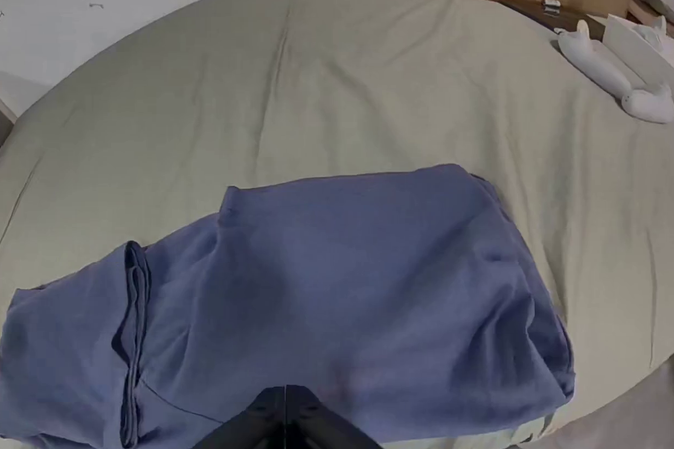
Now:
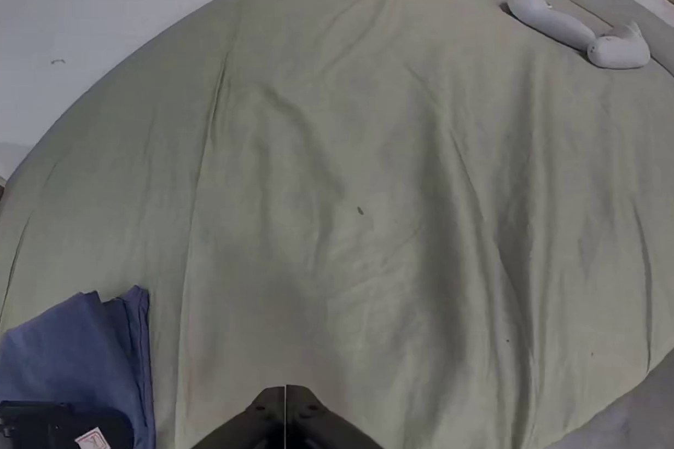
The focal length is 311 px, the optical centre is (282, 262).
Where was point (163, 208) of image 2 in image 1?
[215, 152]
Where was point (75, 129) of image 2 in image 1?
[105, 73]
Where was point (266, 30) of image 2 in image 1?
[327, 12]
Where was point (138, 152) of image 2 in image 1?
[184, 99]
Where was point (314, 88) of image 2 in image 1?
[381, 72]
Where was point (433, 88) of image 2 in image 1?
[491, 97]
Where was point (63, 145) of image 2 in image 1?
[90, 86]
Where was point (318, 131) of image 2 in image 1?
[385, 110]
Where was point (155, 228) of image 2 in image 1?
[203, 170]
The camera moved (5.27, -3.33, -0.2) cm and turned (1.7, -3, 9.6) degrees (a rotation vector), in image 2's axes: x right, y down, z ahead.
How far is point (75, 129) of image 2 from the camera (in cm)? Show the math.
Same point in image 1: (105, 73)
Lens distortion: too large to triangulate
Depth by eye ≈ 63.1 cm
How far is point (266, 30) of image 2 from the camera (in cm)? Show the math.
Same point in image 1: (327, 12)
Lens distortion: too large to triangulate
Depth by eye ≈ 41.5 cm
